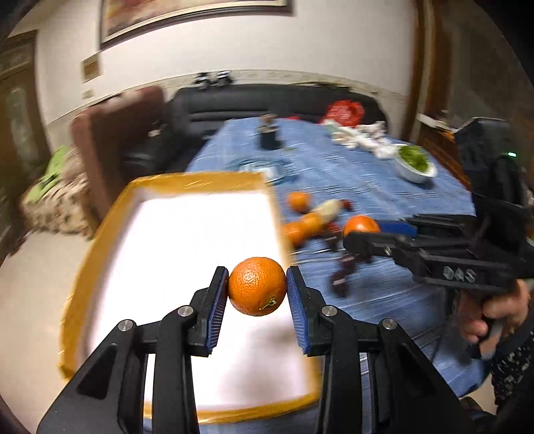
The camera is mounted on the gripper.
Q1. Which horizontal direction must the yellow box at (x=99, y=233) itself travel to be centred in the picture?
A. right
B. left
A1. A

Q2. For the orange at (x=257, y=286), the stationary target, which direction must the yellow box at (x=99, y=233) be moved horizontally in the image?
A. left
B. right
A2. B

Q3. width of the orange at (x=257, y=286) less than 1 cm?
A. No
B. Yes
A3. A

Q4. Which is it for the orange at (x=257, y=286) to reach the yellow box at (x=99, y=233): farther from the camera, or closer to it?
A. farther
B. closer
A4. A

